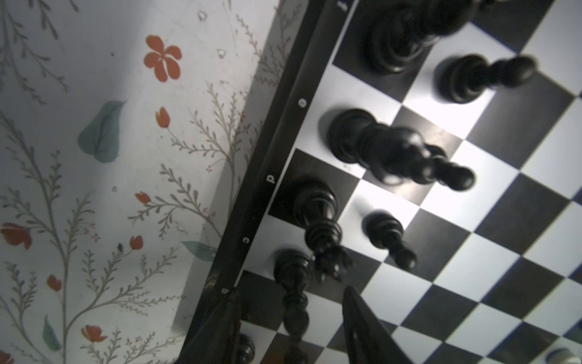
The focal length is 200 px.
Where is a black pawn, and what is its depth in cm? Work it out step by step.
Pixel: (382, 228)
Edge pixels: (384, 248), (402, 228)
Size in pixels = sqrt((402 - 384)**2 + (248 - 228)**2) = 27 px
Actual size ~ 1.2 cm
Depth = focal length * actual size / size in pixels = 200 * 1.2 / 27 = 8.9 cm
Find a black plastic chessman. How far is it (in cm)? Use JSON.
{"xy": [467, 76], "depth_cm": 7.1}
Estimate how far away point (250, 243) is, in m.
0.099
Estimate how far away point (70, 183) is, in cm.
10.5
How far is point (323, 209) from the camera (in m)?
0.079
